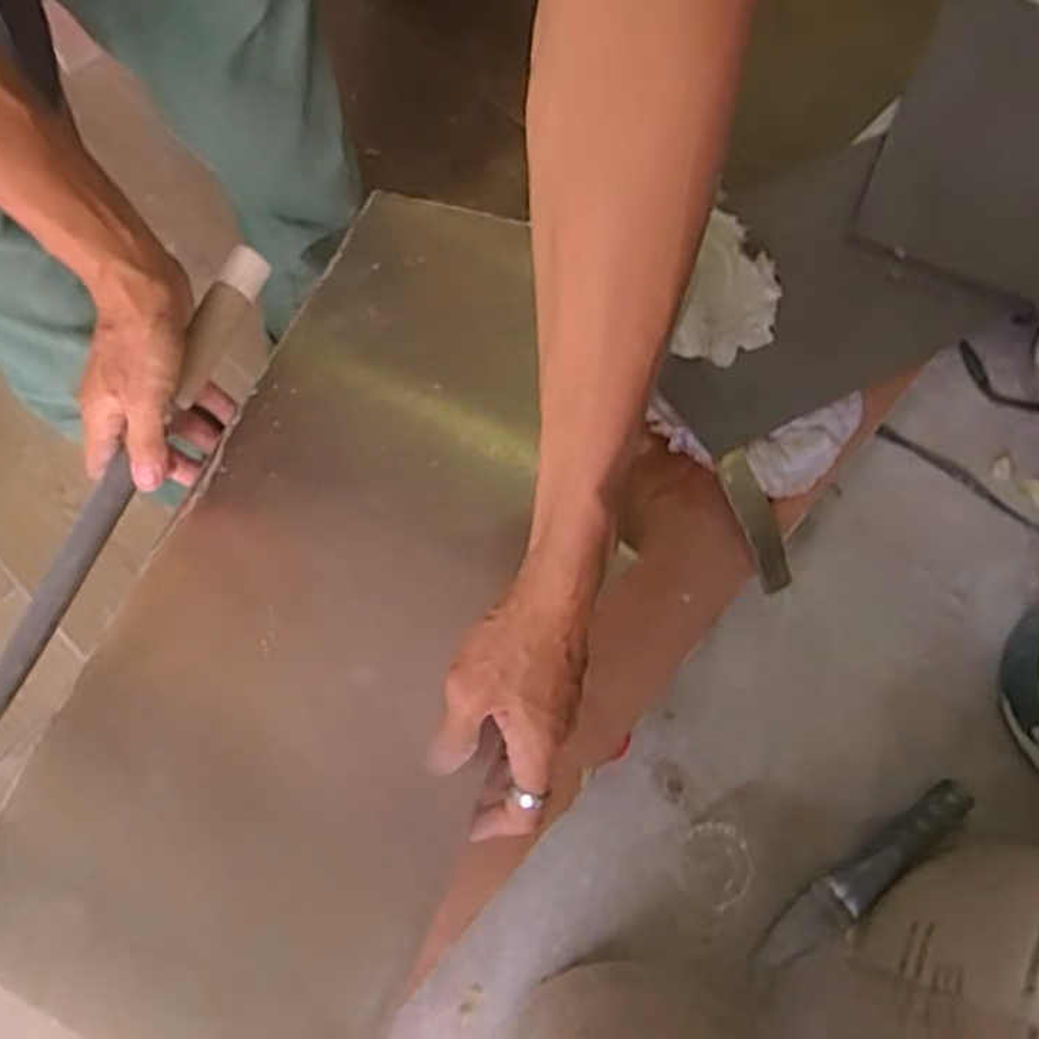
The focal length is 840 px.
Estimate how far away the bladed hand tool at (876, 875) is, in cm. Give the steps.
Edge pixels: (753, 966), (970, 793)
Actual size across the view ≈ 20.6 cm
Apparent size = √((970 - 753)² + (966 - 793)²) = 278 px
Distance from the camera = focal length · actual size / apparent size = 840 · 20.6 / 278 = 62.2 cm
